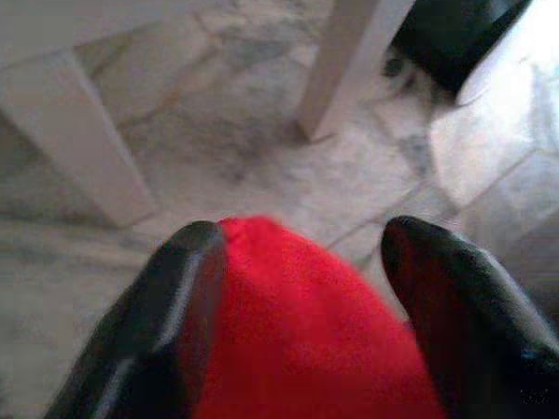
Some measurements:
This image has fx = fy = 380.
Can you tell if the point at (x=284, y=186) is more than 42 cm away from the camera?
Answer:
Yep
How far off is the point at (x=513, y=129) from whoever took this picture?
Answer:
73.6 cm
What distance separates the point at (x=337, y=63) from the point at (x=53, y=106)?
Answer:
29.8 cm
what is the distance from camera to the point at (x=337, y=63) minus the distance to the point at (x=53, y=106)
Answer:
19.8 cm
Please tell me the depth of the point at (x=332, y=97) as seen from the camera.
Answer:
47.0 cm
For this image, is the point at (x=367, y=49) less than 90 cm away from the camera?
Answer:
Yep
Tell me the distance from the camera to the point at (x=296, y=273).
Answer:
11.3 cm
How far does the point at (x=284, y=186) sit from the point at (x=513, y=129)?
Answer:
51.1 cm
